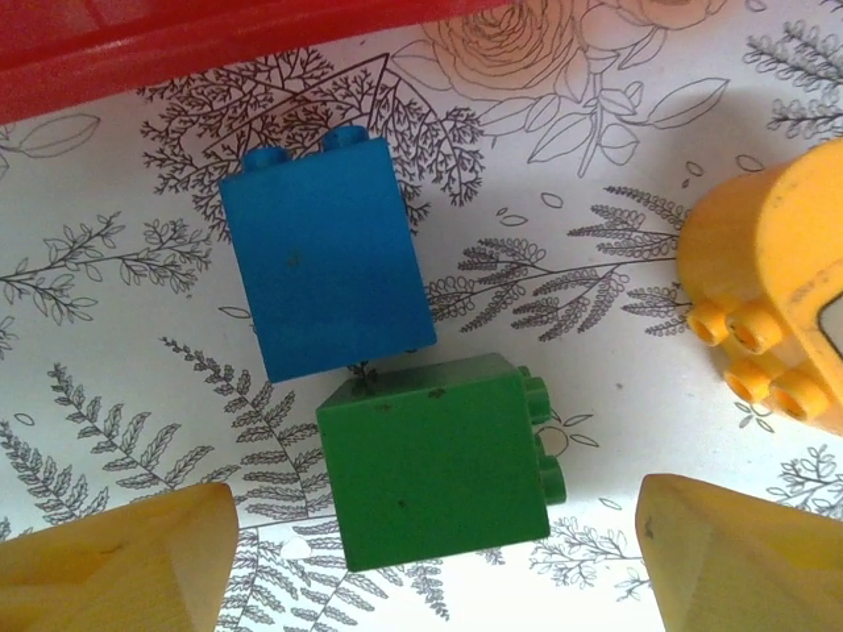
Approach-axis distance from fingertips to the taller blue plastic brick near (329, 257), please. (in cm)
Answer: ~1.8 centimeters
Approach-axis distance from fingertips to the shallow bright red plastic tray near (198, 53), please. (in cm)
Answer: ~3.6 centimeters
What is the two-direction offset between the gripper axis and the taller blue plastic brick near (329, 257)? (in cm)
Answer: left 1.9 centimeters; up 4.1 centimeters
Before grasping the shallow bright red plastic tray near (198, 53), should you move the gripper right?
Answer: no
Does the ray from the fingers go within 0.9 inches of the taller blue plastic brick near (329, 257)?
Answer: no
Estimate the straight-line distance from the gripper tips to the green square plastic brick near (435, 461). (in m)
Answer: ~0.008 meters
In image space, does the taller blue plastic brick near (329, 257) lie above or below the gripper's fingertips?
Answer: above
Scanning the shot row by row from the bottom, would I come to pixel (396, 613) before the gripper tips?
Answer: yes
